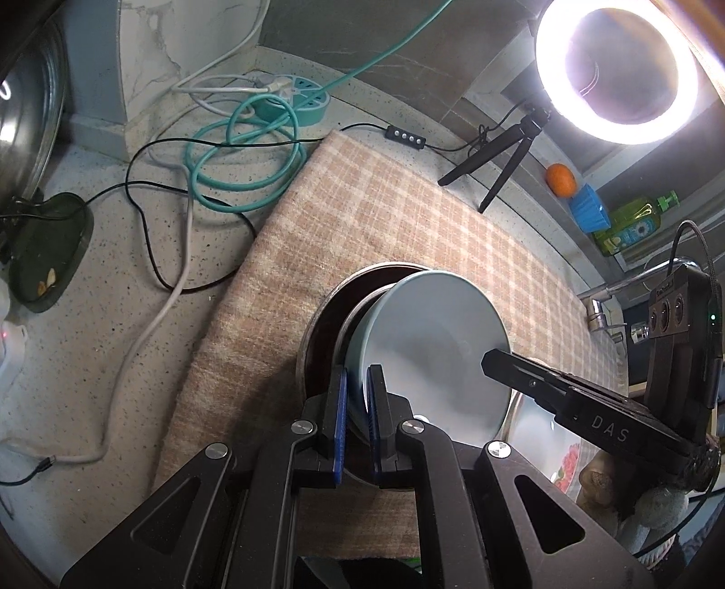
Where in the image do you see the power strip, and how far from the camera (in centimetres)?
295,95, 31 cm

